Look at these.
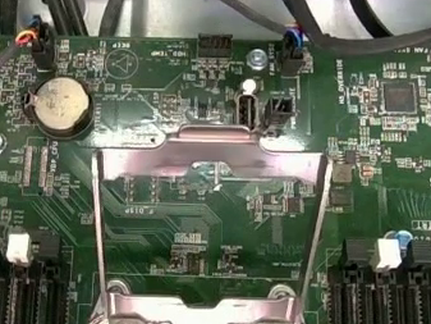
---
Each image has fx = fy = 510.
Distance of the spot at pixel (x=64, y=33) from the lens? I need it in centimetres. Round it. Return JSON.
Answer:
{"result_cm": 20}
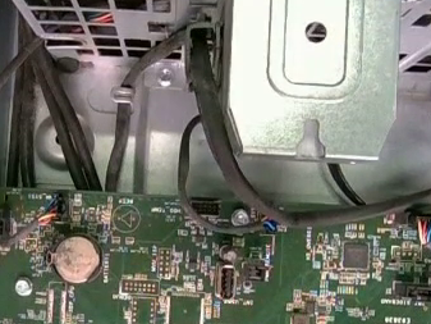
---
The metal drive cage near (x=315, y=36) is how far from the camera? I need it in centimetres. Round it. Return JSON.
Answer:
{"result_cm": 15}
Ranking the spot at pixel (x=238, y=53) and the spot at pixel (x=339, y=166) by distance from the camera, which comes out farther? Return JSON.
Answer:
{"result": "spot at pixel (x=339, y=166)"}
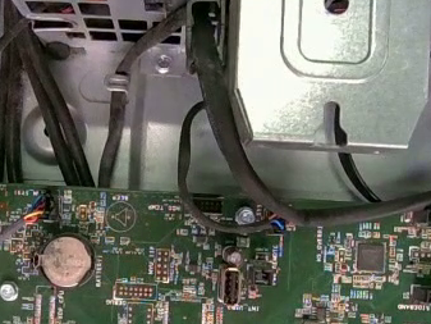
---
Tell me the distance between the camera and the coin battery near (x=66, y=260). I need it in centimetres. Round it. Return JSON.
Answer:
{"result_cm": 19}
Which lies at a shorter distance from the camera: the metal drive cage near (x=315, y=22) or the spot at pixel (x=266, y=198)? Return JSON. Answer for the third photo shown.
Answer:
{"result": "metal drive cage near (x=315, y=22)"}
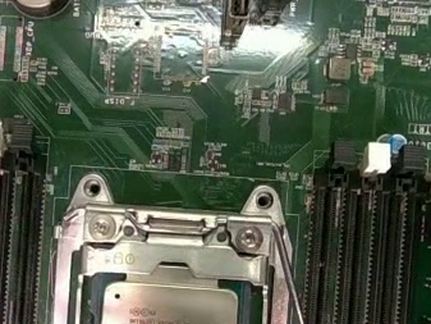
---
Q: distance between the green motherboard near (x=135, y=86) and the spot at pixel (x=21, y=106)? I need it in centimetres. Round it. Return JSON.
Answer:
{"result_cm": 4}
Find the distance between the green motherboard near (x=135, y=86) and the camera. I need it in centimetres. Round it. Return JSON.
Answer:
{"result_cm": 17}
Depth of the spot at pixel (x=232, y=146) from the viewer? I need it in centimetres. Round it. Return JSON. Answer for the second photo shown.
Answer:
{"result_cm": 16}
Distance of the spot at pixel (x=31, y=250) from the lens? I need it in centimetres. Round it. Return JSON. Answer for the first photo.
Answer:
{"result_cm": 15}
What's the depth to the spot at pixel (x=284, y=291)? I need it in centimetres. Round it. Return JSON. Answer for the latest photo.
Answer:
{"result_cm": 16}
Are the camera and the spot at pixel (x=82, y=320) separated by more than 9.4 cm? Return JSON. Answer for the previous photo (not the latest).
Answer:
{"result": true}
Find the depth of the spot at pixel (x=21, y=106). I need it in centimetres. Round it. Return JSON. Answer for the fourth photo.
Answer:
{"result_cm": 16}
